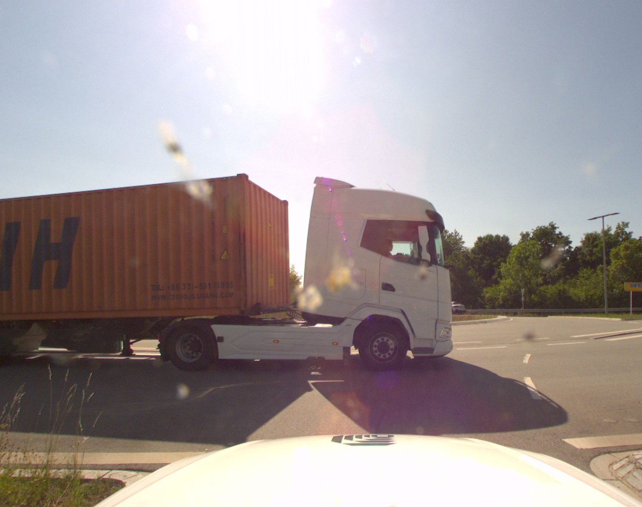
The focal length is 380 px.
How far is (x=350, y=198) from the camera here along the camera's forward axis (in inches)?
312

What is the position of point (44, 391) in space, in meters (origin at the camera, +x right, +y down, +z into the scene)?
(-4.56, 2.28, 6.68)

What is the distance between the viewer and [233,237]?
27.8 ft

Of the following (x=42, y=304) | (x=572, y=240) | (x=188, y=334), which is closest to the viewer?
(x=188, y=334)

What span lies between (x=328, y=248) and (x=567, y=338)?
957cm

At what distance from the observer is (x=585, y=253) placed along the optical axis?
53293 millimetres

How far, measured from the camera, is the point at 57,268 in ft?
30.9

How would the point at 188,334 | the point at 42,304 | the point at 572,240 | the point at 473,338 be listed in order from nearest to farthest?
the point at 188,334 < the point at 42,304 < the point at 473,338 < the point at 572,240

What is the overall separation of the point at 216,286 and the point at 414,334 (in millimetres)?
4212

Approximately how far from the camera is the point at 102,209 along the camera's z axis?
9.18 m

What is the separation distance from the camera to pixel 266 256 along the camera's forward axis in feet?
32.6

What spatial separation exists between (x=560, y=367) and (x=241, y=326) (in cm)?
650

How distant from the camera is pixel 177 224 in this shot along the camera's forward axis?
860 cm

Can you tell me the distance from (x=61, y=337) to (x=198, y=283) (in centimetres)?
361

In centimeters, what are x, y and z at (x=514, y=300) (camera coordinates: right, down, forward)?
(2346, 560, 4386)

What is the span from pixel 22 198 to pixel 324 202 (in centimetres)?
727

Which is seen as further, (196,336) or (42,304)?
(42,304)

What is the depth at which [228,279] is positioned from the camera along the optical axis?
8125mm

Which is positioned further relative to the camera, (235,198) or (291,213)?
(235,198)

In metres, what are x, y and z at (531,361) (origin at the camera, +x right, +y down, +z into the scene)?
(4.67, 2.33, 7.86)

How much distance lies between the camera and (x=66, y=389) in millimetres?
6659

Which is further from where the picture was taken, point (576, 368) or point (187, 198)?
point (187, 198)

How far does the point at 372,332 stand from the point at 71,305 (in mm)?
6861
